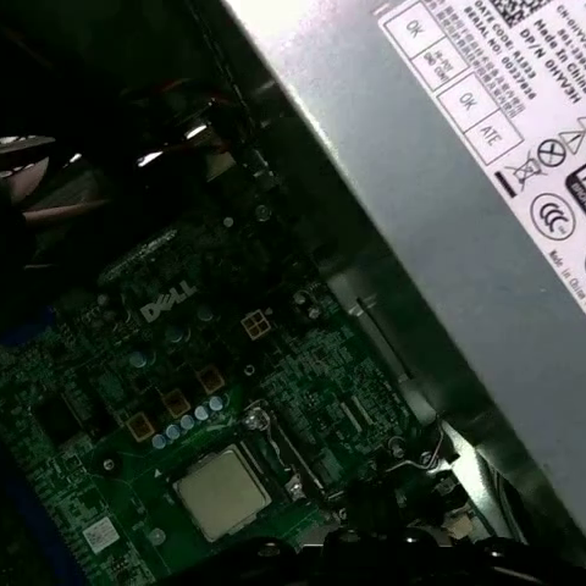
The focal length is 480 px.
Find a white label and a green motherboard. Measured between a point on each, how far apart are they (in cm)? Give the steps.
White label: pixel (100, 536), depth: about 21.1 cm
Green motherboard: pixel (193, 405), depth: about 21.3 cm
Gap in the image plane: about 7.1 cm
Depth gap = 21.3 - 21.1 = 0.2 cm
Distance = sqrt(gap in the image plane^2 + depth gap^2) = sqrt(7.1^2 + 0.2^2) = 7.1 cm
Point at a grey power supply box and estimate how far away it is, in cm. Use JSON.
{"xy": [531, 149], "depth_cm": 7.6}
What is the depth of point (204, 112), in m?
0.184
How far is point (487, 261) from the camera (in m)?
0.075
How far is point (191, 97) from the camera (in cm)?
17.1
